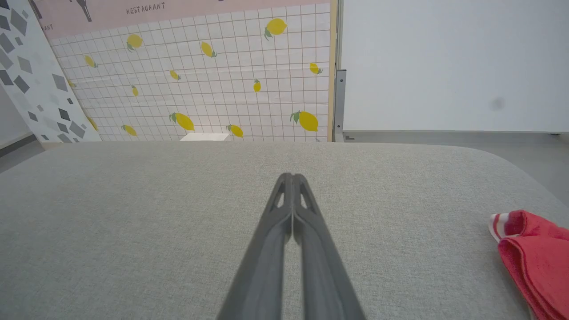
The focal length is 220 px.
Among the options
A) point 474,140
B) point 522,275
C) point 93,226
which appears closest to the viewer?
point 522,275

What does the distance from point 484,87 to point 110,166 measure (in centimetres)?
131.2

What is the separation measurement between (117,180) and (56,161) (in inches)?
9.97

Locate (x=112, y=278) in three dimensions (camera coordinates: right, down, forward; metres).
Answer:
(-0.178, 0.123, 0.221)

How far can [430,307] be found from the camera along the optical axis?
17.9 cm

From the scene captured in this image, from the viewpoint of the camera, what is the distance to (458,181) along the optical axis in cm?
31.5

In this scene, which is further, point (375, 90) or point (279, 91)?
point (375, 90)

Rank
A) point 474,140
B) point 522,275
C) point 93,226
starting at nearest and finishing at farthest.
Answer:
point 522,275 → point 93,226 → point 474,140

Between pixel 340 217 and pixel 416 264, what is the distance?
0.088 m

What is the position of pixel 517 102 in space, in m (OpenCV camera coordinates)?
(0.996, -0.241, 0.908)

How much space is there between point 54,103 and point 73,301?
1.473m

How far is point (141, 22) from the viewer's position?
83.6 centimetres

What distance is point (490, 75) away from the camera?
0.876m

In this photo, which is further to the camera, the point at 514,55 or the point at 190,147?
the point at 514,55

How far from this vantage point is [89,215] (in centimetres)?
29.8

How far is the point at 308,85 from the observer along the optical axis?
0.857 meters

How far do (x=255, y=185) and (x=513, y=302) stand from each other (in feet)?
0.968

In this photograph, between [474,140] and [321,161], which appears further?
[474,140]

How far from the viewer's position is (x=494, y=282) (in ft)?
0.629

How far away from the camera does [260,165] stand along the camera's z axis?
1.236 ft

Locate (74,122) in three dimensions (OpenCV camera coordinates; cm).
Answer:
(-117.8, -20.4, 119.0)

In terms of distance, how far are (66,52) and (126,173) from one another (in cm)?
105.7

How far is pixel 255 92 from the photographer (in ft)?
2.983
